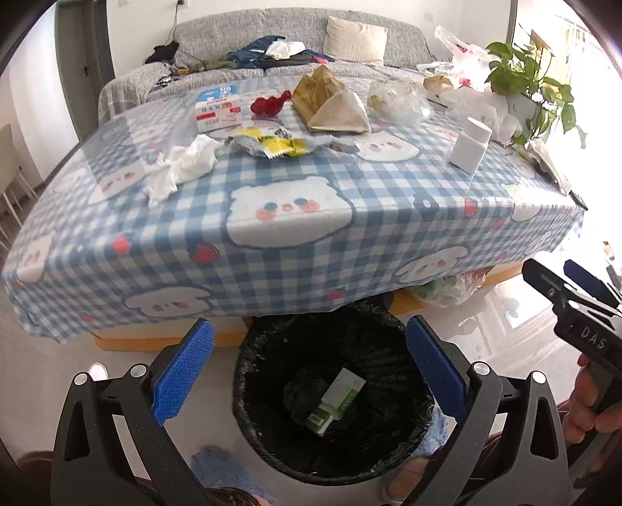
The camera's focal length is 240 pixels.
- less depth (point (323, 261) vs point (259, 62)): Point (323, 261).
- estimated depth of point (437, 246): 0.25 m.
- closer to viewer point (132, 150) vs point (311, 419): Point (132, 150).
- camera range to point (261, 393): 0.32 m.
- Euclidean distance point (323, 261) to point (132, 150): 0.34 m.
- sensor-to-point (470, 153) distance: 0.23 m.
